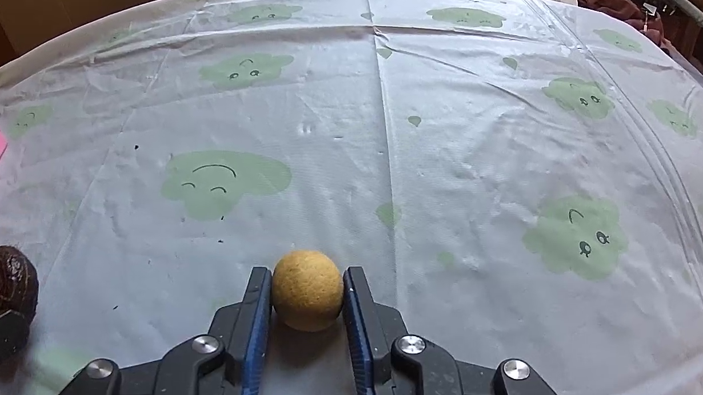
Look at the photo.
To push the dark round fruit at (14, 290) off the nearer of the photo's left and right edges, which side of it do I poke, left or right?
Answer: Right.
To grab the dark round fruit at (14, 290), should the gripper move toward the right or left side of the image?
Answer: Left.
